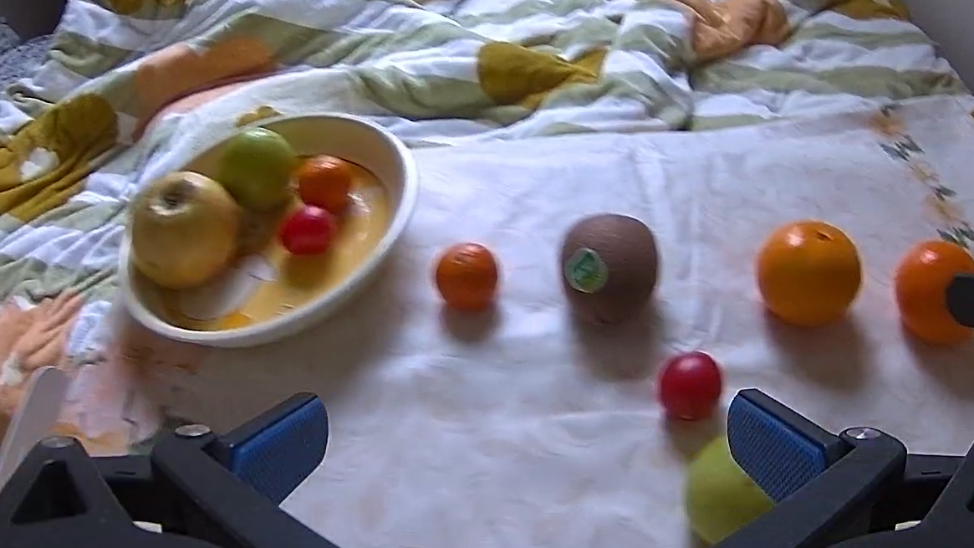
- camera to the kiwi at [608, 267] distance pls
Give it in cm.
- about 29.4 centimeters
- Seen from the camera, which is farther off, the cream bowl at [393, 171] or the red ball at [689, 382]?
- the cream bowl
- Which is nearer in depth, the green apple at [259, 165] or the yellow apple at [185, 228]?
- the yellow apple
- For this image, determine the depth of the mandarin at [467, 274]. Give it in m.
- about 0.313 meters
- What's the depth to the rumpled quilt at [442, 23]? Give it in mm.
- about 857 millimeters
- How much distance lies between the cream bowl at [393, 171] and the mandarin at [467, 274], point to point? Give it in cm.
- about 10.5 centimeters
